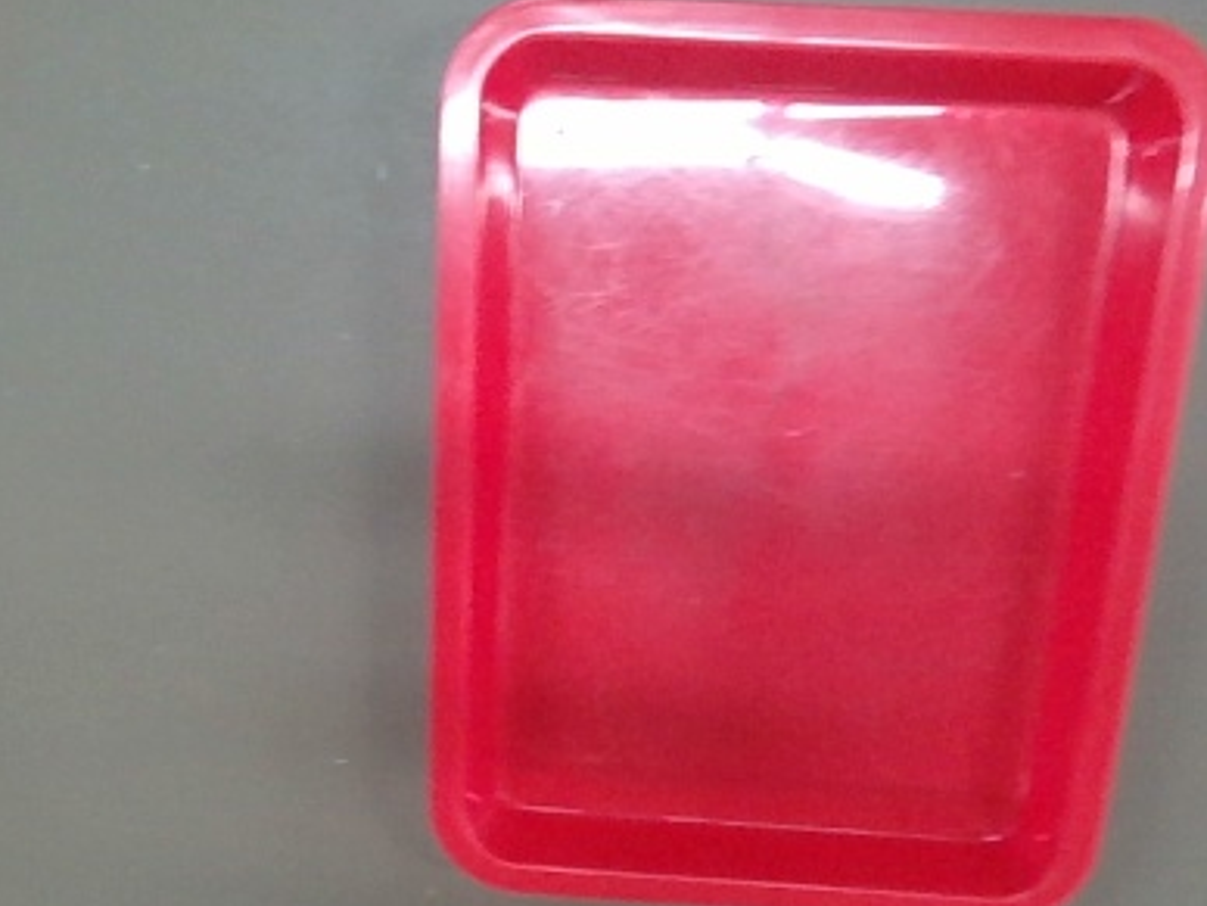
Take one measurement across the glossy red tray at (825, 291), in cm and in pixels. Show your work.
True span: about 26.4 cm
Edge pixels: (436, 445), (1163, 475)
Apparent span = sqrt((1163 - 436)^2 + (475 - 445)^2) = 728 px
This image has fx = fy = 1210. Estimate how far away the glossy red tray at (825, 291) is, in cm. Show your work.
Distance from the camera = focal length * true span / apparent span = 1210 * 26.4 / 728 = 43.9 cm
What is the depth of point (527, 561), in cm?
48.3
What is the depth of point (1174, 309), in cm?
41.6
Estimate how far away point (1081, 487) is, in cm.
45.7
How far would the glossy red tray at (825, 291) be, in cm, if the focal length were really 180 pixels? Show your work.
Distance from the camera = focal length * true span / apparent span = 180 * 26.4 / 728 = 6.5 cm
